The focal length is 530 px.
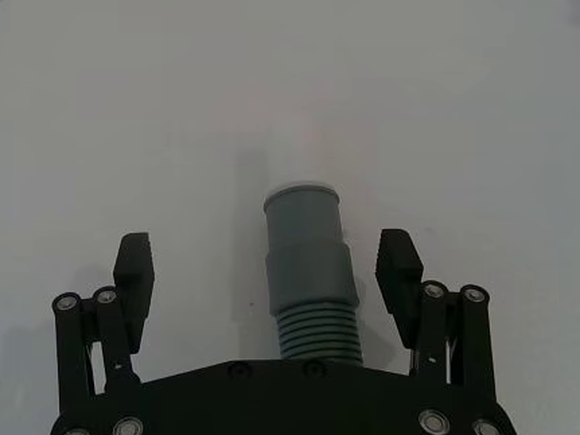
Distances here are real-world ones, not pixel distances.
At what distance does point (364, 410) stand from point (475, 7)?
209 millimetres

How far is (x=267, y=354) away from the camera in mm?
179

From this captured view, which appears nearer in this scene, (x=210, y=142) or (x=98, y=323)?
(x=98, y=323)

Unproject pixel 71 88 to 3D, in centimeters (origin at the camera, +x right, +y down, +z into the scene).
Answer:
(-9.4, -5.6, 21.9)

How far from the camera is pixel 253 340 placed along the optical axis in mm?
179

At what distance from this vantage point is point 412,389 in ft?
0.370

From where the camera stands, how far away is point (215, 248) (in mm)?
192

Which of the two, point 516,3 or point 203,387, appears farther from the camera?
point 516,3

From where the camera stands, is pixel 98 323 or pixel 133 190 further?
pixel 133 190

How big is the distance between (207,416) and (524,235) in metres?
0.144

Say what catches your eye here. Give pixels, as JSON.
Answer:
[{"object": "cuff", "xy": [304, 226]}]

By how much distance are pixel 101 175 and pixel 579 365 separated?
0.181 metres

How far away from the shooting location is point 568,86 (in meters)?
0.233

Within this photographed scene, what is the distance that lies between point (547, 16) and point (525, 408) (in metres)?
0.177

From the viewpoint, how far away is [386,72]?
0.227 m

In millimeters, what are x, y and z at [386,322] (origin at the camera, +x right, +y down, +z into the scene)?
(32, 35, 183)

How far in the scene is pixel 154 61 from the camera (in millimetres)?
224

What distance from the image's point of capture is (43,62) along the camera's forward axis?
22.4 cm
